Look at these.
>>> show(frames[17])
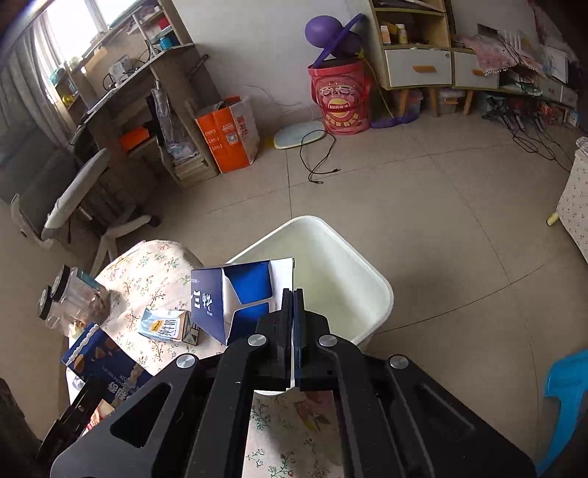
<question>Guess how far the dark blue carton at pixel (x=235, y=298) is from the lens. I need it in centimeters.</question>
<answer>roughly 13.4 cm</answer>
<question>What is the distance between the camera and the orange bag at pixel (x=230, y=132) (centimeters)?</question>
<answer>roughly 92.8 cm</answer>
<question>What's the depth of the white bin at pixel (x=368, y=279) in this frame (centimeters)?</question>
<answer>roughly 30.3 cm</answer>
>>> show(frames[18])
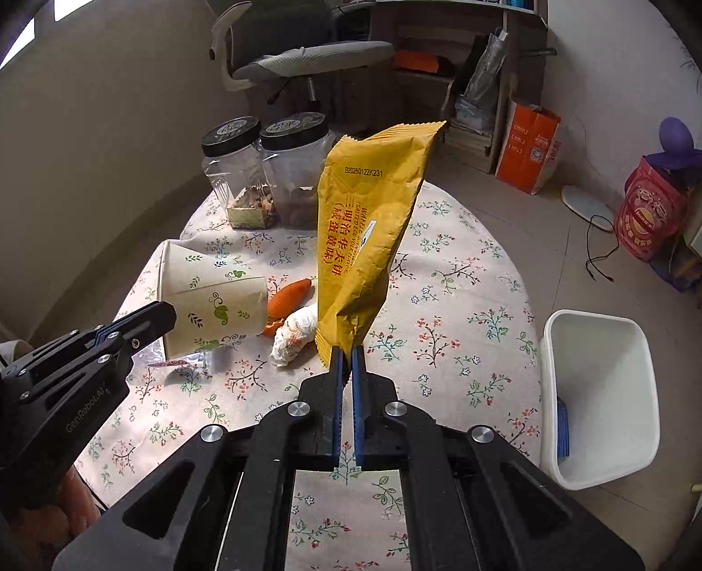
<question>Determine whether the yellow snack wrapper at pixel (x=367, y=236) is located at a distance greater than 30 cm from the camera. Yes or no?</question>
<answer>no</answer>
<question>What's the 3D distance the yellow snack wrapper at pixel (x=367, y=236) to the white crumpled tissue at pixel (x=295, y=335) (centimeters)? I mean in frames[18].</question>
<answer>roughly 18.4 cm</answer>
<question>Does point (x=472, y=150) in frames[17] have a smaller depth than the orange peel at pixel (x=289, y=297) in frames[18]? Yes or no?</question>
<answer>no</answer>
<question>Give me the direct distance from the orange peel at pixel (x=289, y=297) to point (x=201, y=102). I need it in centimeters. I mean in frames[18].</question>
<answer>roughly 106.7 cm</answer>
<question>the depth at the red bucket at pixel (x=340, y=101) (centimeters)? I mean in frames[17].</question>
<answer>roughly 84.8 cm</answer>
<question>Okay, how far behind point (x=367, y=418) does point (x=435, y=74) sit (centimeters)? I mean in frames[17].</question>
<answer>roughly 63.9 cm</answer>
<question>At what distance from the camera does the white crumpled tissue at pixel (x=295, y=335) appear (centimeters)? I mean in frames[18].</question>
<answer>roughly 28.0 cm</answer>
